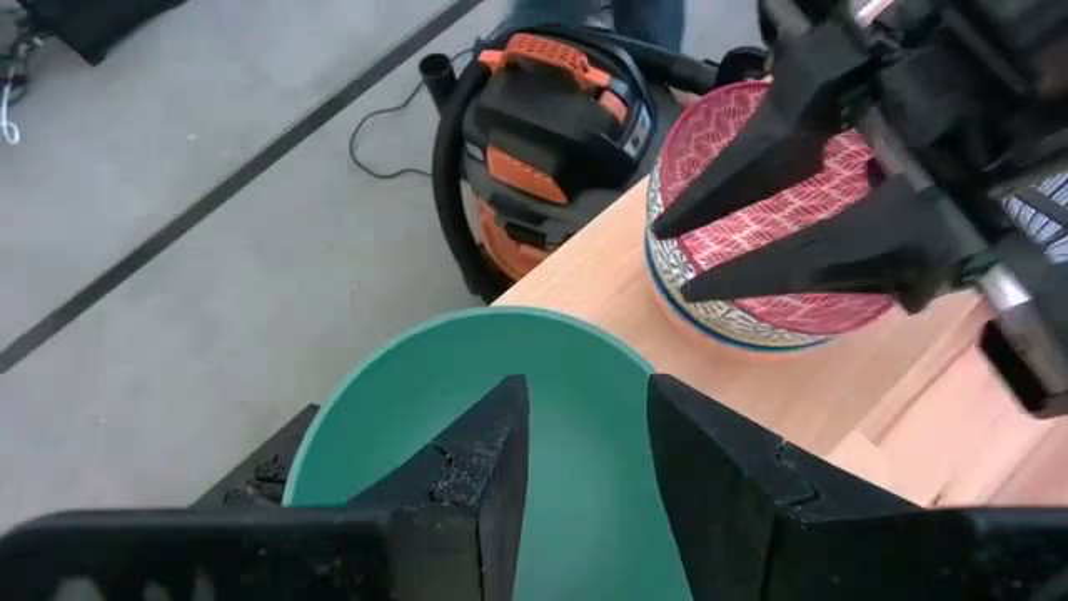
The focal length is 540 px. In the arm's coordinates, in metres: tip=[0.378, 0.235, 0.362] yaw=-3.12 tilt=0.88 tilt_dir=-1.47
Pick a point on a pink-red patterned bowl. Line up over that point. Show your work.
Pink-red patterned bowl: at (765, 324)
Where the gripper would land: (596, 515)
Error right in the picture ≈ 0.079 m
Error up in the picture ≈ 0.073 m
Picture right, in the arm's axes = (cos(yaw), sin(yaw)) = (cos(-3.12), sin(-3.12)) = (-1.000, -0.022)
Picture up, in the arm's axes = (-sin(yaw), cos(yaw)) = (0.022, -1.000)
Move = error right · picture right + error up · picture up = 0.079 · (-1.000, -0.022) + 0.073 · (0.022, -1.000) = (-0.077, -0.075) m
Goal = tip + move = (0.378, 0.235) + (-0.077, -0.075) = (0.301, 0.160) m
Length of the move = √((-0.077)² + (-0.075)²) = 0.107 m
Lined up before moving (within 0.02 m)? 0.107 ≥ 0.02, so no
